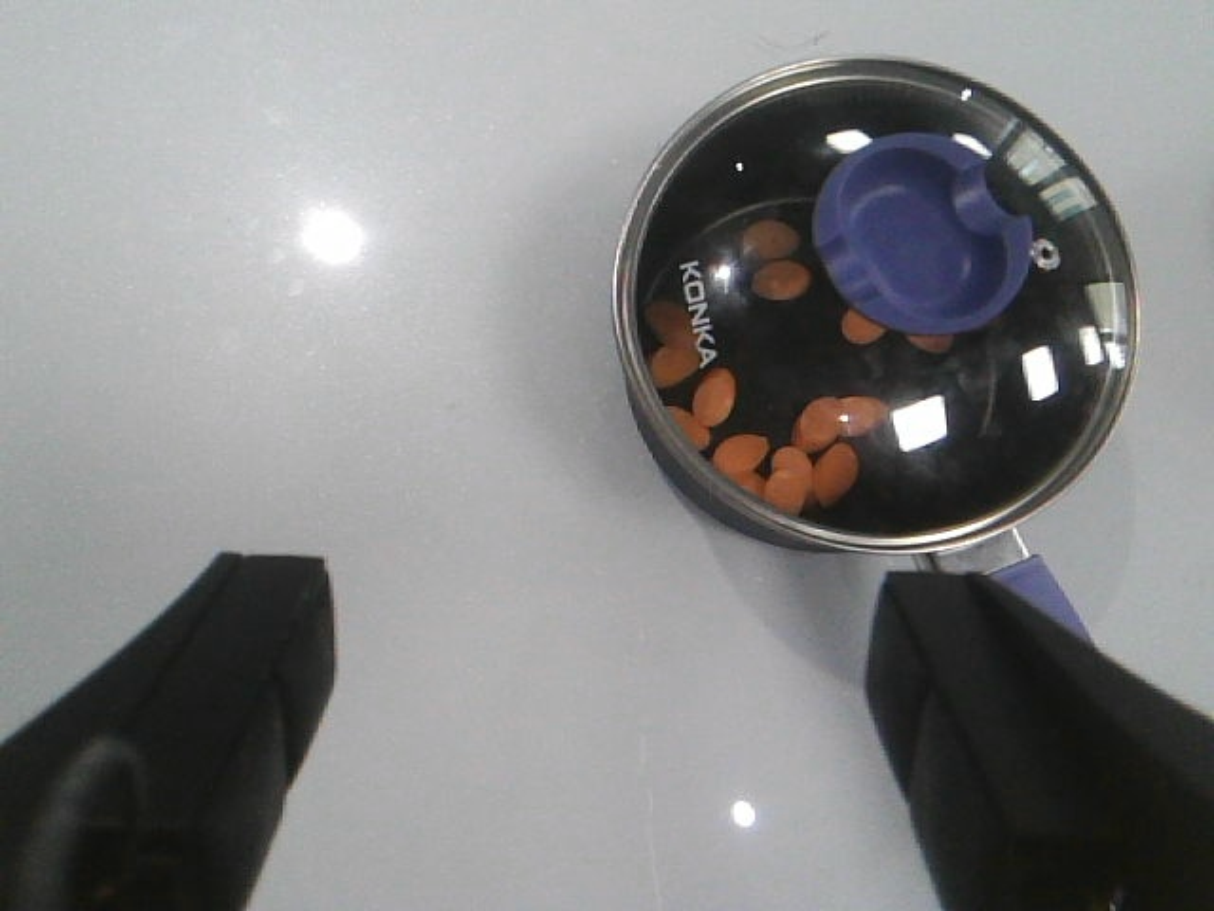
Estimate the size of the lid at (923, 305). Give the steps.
Actual size ≈ 17.1 cm
Edge pixels: (617, 305), (1135, 305)
Apparent size = 1135 - 617 = 518 px
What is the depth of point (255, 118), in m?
0.42
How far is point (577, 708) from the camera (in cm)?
36.7
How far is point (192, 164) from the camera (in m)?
0.42
